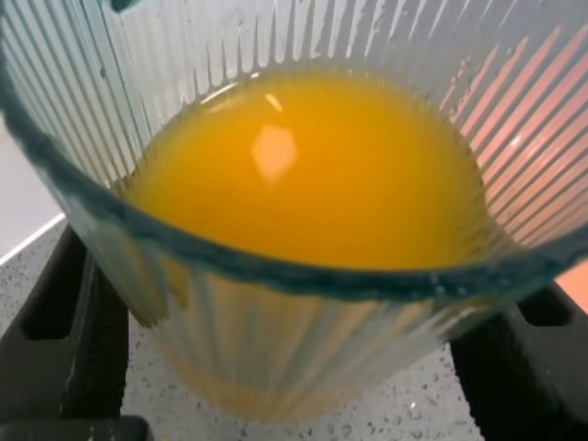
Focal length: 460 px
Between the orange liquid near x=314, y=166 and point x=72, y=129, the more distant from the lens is the orange liquid near x=314, y=166.
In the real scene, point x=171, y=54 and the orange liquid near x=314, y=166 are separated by 44 millimetres, point to point.
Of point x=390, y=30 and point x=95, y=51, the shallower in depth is point x=95, y=51.
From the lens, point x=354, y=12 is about 110 millimetres away.
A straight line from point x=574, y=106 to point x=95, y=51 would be 87 millimetres long.
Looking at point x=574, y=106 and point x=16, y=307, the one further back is point x=16, y=307.
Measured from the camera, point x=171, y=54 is 107 millimetres away.
